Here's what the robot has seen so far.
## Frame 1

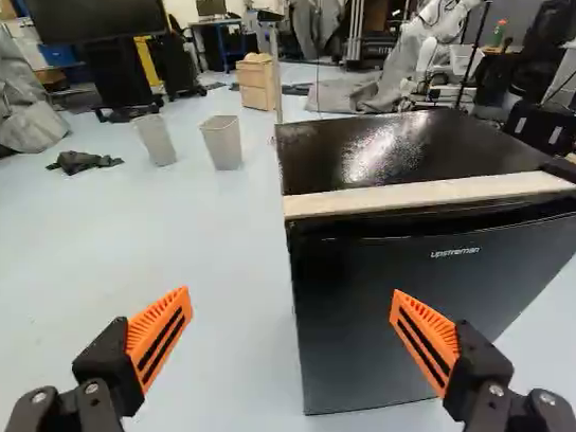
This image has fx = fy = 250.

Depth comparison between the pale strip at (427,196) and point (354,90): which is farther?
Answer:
That would be point (354,90).
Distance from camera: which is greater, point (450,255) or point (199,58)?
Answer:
Point (199,58) is more distant.
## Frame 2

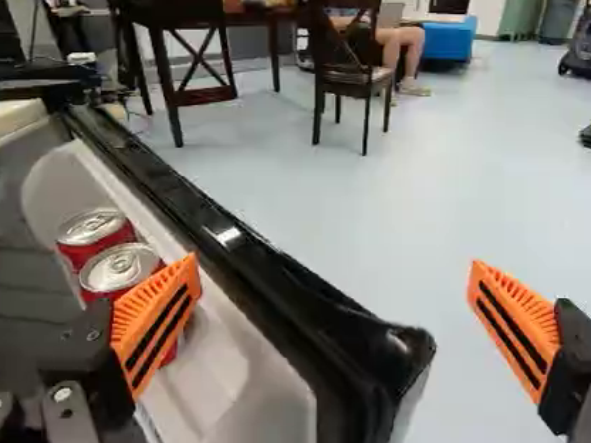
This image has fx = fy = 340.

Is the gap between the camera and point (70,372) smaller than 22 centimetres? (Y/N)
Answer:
Y
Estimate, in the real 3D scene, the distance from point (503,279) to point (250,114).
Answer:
approx 273 centimetres
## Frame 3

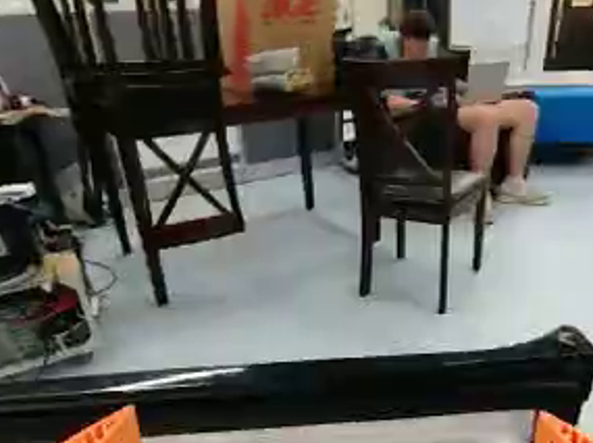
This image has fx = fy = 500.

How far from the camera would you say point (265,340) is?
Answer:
179 centimetres.
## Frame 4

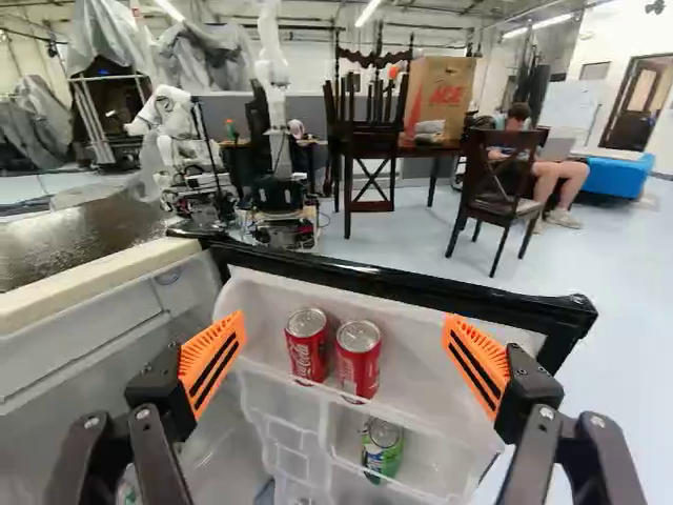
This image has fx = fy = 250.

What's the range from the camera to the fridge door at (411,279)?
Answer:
28 centimetres or so.
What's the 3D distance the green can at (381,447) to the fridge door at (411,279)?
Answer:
That's roughly 27 centimetres.
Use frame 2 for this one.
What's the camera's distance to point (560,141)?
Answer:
It's roughly 215 centimetres from the lens.
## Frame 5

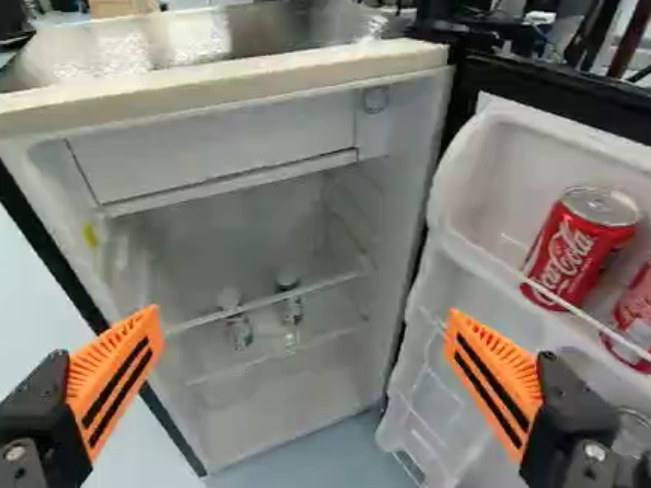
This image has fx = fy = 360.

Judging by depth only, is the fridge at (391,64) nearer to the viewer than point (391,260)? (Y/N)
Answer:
Y
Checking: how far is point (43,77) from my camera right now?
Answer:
That's 30 centimetres.
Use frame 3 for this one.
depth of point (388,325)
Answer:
About 181 centimetres.
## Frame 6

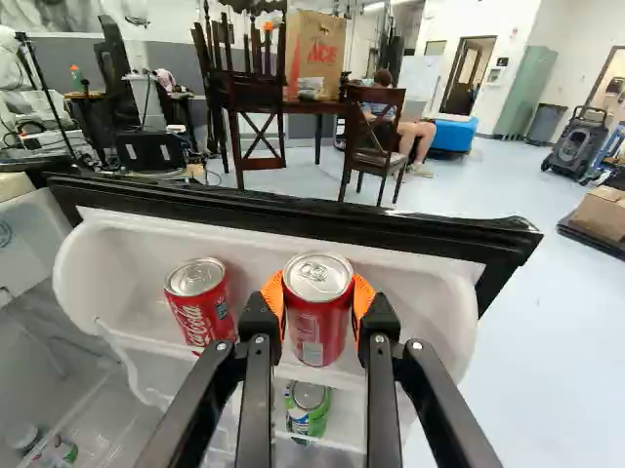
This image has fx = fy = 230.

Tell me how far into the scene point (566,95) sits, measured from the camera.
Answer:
It's about 524 centimetres away.
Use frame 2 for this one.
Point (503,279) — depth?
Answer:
Looks like 15 centimetres.
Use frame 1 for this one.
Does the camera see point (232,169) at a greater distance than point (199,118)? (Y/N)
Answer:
N
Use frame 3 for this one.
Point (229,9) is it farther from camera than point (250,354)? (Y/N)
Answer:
Y
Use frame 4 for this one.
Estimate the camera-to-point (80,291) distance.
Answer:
Around 27 centimetres.
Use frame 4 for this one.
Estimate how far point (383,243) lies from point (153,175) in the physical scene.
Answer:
Estimated: 255 centimetres.
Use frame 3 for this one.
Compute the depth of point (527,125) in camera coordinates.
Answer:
Maybe 283 centimetres.
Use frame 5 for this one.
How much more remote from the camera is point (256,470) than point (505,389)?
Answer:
That's about 62 centimetres.
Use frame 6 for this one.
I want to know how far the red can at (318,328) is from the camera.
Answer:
It's 18 centimetres away.
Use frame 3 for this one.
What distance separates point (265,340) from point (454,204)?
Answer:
Estimated: 85 centimetres.
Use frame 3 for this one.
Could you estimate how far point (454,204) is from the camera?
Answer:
179 centimetres.
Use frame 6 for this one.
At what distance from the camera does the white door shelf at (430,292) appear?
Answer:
22 centimetres or so.
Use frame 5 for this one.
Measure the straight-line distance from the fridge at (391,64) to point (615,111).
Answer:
Roughly 19 centimetres in a straight line.
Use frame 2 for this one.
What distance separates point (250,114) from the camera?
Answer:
Roughly 269 centimetres.
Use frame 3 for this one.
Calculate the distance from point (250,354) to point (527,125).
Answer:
They're about 210 centimetres apart.
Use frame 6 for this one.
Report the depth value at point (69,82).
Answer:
The camera is 214 centimetres from point (69,82).
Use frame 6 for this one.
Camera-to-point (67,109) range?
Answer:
165 centimetres from the camera.
